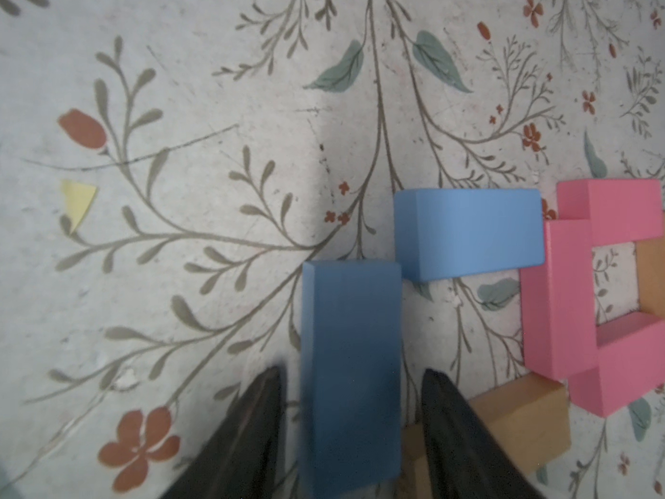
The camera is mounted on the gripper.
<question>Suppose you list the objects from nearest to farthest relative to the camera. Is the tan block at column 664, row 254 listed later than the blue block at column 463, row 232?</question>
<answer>yes</answer>
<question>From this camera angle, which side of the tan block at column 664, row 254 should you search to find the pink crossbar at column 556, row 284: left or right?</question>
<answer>left</answer>
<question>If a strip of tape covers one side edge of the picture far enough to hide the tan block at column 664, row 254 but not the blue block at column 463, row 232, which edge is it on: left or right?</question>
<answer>right</answer>
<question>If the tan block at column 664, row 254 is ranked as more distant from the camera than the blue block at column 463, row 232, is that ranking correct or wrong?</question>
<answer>correct</answer>
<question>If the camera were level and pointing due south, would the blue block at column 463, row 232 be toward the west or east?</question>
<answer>west</answer>
